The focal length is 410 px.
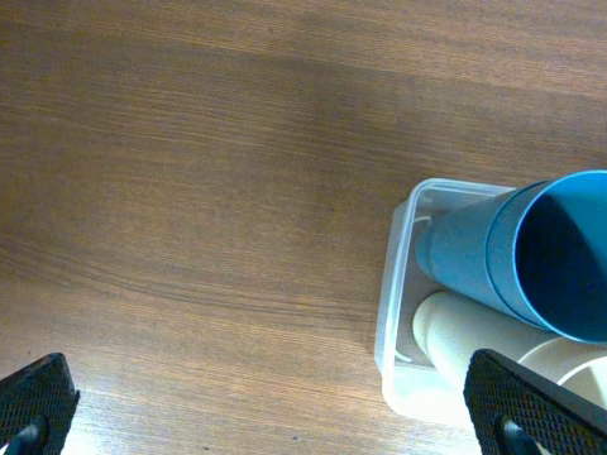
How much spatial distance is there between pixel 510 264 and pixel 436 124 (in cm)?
24.5

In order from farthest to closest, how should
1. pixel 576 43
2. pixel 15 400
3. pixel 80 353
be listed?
pixel 576 43 > pixel 80 353 > pixel 15 400

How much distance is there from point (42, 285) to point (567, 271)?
1.533ft

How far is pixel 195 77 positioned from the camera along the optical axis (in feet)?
1.389

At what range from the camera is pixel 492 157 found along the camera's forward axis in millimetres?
430

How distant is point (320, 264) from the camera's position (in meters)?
0.418

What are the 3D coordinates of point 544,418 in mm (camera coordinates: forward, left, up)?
(73, -41, -33)

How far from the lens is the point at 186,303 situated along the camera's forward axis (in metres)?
0.411

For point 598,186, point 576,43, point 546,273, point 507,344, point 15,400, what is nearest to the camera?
point 15,400

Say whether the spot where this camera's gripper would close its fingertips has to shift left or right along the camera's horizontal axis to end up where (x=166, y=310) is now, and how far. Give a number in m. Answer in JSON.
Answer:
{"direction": "left", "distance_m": 0.132}

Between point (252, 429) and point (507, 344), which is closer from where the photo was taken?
point (507, 344)

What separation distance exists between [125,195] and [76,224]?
60 millimetres

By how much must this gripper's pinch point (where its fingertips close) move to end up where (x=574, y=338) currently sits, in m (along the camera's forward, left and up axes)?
(0.124, -0.147, -0.023)

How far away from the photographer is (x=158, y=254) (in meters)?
0.412

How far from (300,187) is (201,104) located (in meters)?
0.135

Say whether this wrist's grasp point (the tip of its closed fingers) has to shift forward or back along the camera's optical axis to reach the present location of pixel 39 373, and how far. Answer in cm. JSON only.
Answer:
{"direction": "back", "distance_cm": 1.7}

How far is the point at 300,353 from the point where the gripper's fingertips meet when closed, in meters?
0.331

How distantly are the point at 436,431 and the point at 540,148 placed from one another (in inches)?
11.95

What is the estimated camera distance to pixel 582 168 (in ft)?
1.419

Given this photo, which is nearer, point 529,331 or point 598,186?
point 598,186

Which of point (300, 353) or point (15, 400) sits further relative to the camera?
point (300, 353)

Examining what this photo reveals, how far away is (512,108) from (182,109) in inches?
13.38

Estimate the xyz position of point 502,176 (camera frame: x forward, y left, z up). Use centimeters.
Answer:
(42.9, -20.1, 5.2)

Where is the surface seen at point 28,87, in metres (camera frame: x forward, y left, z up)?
(0.416, 0.294, 0.150)

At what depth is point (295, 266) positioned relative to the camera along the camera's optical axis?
417 mm

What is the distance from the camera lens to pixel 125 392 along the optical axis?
40.4cm

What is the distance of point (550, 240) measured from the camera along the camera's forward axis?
1.016 ft
